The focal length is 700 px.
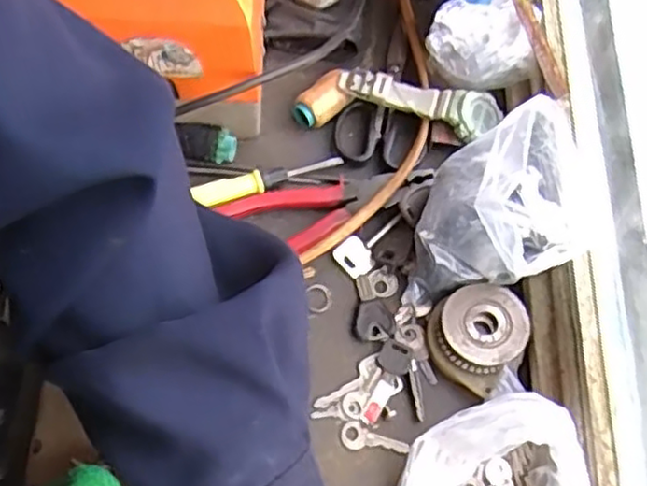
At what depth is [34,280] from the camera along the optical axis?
24.4 centimetres

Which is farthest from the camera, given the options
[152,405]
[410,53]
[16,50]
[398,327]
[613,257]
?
[410,53]

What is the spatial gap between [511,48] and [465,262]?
158mm

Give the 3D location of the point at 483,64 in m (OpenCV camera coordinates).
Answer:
(0.112, -0.126, 0.498)

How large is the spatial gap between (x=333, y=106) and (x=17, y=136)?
338 millimetres

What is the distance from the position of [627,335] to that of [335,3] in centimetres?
31.7

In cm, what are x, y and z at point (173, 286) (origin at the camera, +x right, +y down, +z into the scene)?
(-5.5, 1.6, 25.2)

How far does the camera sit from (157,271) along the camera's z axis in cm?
24.9

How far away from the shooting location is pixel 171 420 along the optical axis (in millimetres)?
238

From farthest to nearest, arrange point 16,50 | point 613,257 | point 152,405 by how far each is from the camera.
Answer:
point 613,257
point 152,405
point 16,50

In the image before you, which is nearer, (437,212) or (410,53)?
(437,212)

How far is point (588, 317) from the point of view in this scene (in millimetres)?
421

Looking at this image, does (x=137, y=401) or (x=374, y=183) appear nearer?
(x=137, y=401)

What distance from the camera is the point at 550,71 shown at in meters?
0.48

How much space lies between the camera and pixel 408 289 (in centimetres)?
47.9

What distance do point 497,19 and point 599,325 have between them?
0.23m

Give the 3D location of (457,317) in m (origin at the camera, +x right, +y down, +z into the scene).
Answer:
(0.087, 0.048, 0.456)

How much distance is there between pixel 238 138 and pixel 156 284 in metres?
0.28

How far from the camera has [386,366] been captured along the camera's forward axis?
462mm

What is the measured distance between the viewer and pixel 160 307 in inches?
9.68

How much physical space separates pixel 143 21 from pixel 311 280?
0.20 metres

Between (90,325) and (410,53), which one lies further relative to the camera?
(410,53)

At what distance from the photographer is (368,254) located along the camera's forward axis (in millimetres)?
498
